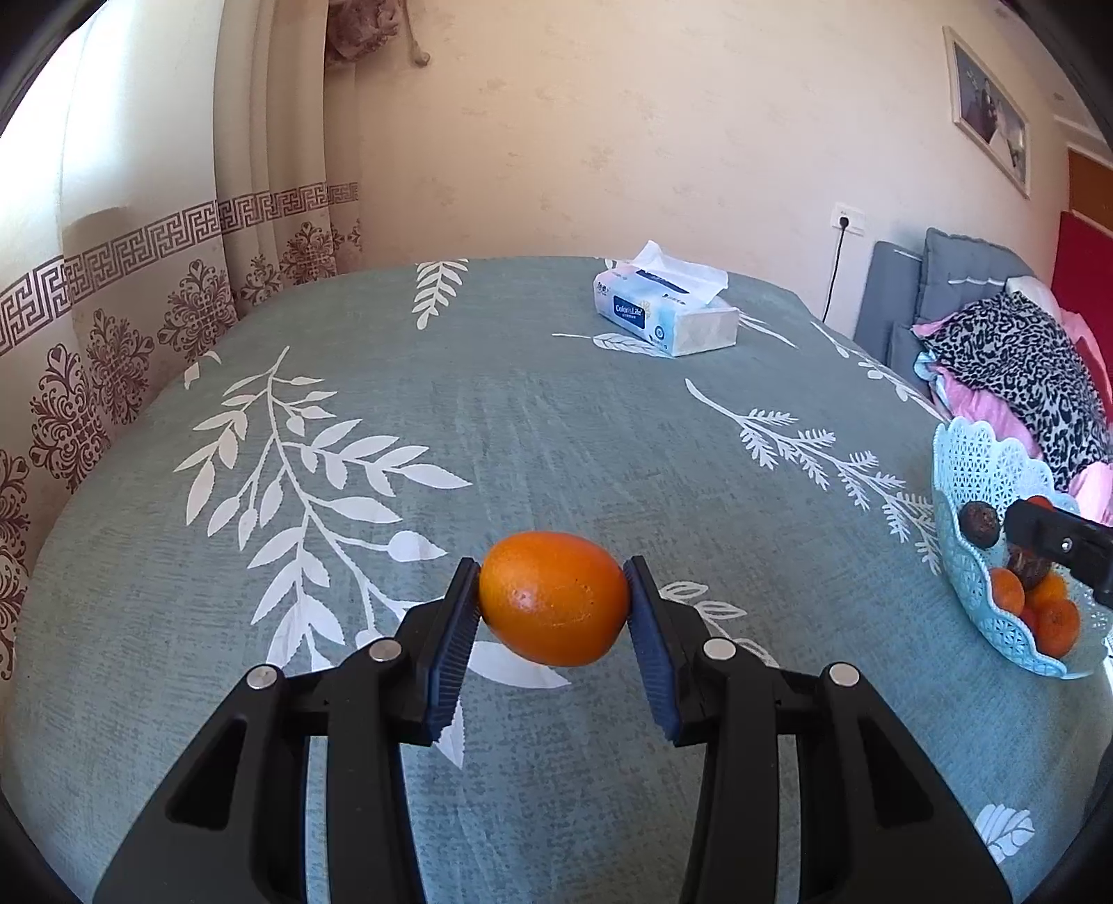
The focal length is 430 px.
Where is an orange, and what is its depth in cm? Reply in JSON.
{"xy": [554, 597], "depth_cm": 9.8}
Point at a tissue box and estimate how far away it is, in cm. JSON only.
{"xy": [635, 300], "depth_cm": 37.0}
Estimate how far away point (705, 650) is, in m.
0.076
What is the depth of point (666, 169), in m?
0.940
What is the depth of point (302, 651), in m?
0.144
